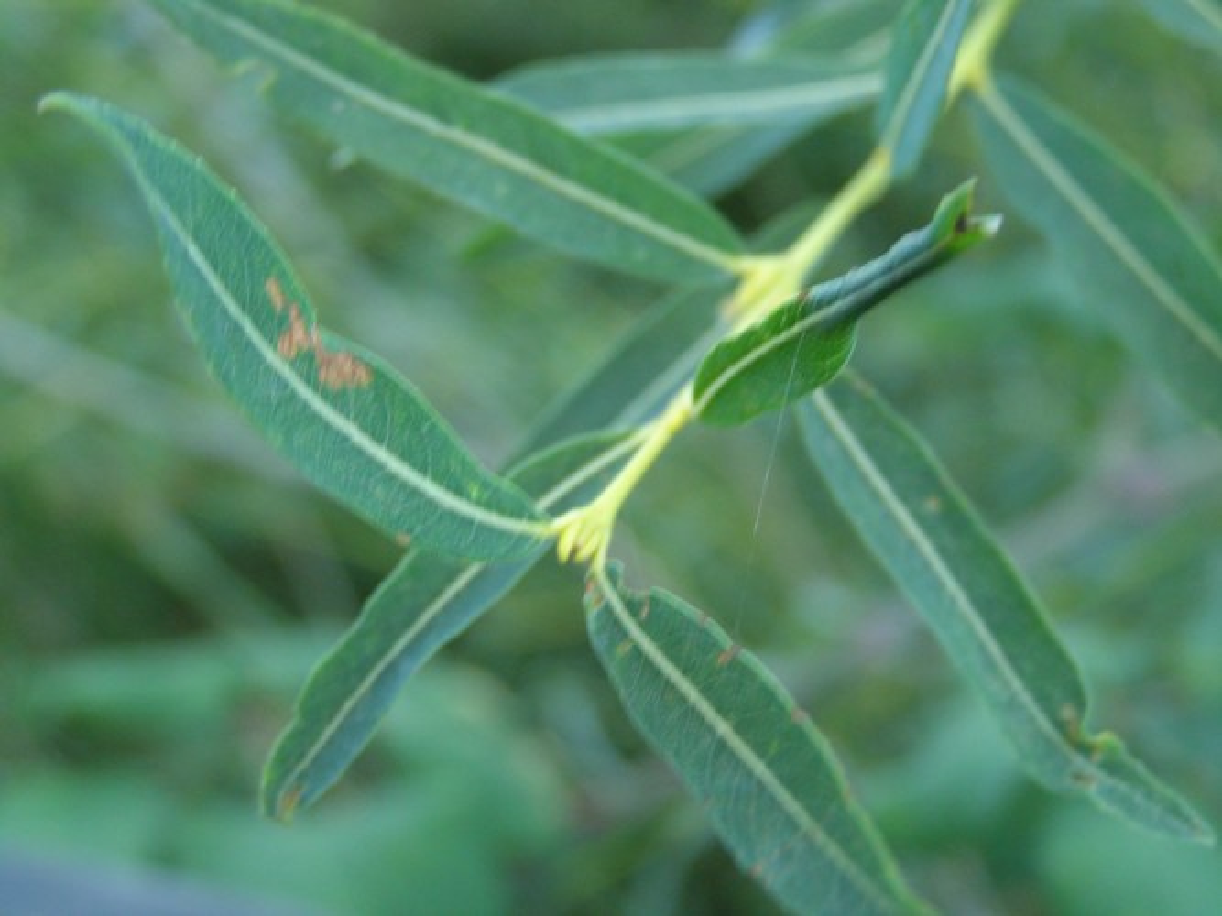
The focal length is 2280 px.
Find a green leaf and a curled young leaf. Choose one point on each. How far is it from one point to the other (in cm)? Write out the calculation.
Green leaf: pixel (308, 365), depth ≈ 22.6 cm
Curled young leaf: pixel (825, 321), depth ≈ 21.6 cm
Difference in the image plane ≈ 5.1 cm
Depth difference = 22.6 - 21.6 = 1.0 cm
Total distance = √(difference in the image plane² + depth difference²) = √(5.1² + 1.0²) = 5.2 cm
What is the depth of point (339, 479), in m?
0.226
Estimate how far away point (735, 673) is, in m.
0.231
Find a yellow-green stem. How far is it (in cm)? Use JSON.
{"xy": [607, 506], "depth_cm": 24.2}
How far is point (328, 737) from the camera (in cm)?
24.7
